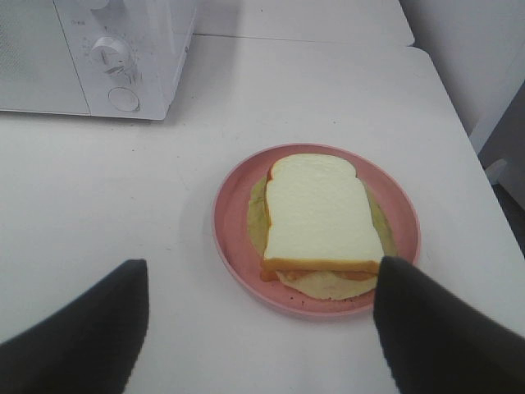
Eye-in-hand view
gripper advance needed to reach the sandwich at pixel (321,217) ... 9.8 in
side shift to align with the round pink plate at pixel (230,222) ... left 1.1 in
